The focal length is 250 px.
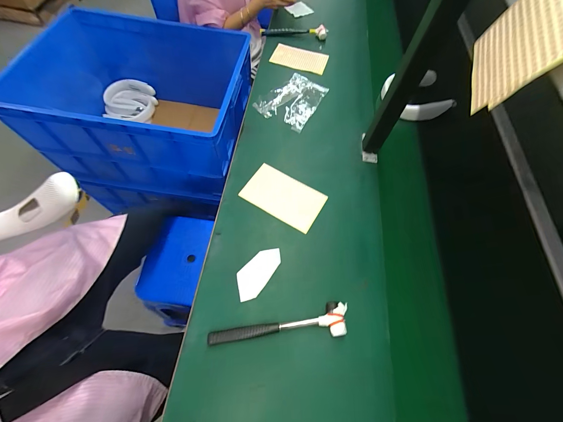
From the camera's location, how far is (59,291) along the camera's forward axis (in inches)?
15.06

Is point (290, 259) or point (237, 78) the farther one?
point (237, 78)

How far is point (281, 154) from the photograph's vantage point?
0.678 metres

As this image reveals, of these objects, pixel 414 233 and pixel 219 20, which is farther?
pixel 219 20

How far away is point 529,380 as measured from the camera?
1.786 feet

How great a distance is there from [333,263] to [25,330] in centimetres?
49.6

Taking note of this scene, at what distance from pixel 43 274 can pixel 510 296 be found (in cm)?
94.5

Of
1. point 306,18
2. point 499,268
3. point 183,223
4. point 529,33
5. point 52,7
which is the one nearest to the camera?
point 529,33

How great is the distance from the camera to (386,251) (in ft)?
2.385

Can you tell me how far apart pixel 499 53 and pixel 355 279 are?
0.405 metres

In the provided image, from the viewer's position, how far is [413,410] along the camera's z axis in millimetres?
583

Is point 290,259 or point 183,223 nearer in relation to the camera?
point 290,259

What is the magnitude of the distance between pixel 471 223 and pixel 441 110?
357 mm

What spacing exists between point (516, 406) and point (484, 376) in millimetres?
65

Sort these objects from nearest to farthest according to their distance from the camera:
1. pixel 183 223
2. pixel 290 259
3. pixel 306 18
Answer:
pixel 290 259
pixel 183 223
pixel 306 18

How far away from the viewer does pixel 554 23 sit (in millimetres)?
235

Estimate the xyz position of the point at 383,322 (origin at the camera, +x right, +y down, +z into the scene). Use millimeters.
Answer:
(189, 208, 472)

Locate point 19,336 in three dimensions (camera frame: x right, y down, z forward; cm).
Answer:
(-34.3, 16.4, 33.1)

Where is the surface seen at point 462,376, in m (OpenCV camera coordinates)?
(0.425, 0.389, 0.596)

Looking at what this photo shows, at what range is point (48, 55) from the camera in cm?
101.0

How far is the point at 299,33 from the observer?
3.005ft

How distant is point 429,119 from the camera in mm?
777

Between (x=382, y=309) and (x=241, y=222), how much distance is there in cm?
34.2
